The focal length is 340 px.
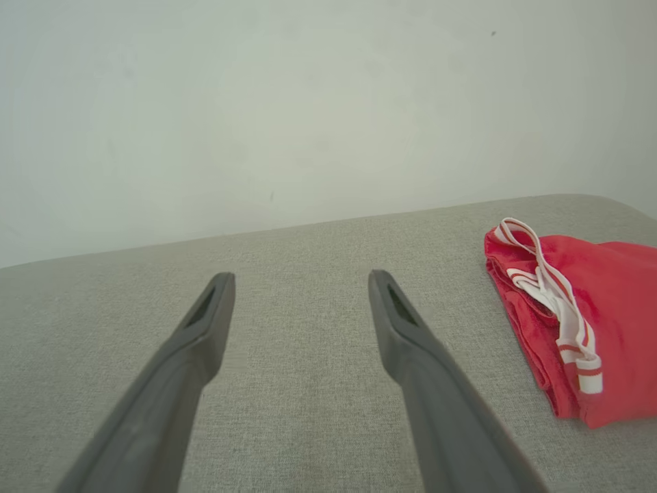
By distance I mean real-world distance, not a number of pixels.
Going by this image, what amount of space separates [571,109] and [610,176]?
0.139 metres

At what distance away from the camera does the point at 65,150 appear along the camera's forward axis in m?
0.597

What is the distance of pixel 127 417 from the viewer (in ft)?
0.192

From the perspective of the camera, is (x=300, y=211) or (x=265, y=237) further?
(x=300, y=211)

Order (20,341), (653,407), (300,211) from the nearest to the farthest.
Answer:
(653,407), (20,341), (300,211)

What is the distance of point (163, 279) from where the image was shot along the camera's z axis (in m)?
0.384

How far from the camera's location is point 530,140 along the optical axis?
55.9 centimetres

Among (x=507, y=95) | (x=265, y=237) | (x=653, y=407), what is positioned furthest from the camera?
(x=507, y=95)

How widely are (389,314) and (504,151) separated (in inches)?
22.70

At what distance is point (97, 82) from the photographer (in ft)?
1.795

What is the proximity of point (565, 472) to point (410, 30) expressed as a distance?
54.3 cm

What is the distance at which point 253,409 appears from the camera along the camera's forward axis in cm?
21.9

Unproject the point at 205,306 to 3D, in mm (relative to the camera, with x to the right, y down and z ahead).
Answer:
(-35, 17, 92)

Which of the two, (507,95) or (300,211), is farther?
(300,211)

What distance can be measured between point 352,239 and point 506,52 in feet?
1.207

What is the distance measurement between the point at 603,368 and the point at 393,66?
18.94 inches

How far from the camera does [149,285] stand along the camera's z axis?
373 mm

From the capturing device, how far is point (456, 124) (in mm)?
556

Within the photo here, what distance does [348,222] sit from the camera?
1.531 ft

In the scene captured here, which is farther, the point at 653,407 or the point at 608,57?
the point at 608,57

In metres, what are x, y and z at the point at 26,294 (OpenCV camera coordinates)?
(-0.395, 0.062, 0.409)

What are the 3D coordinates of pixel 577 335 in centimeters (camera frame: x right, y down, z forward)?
(15.6, 5.6, 21.0)

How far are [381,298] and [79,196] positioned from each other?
29.37 inches
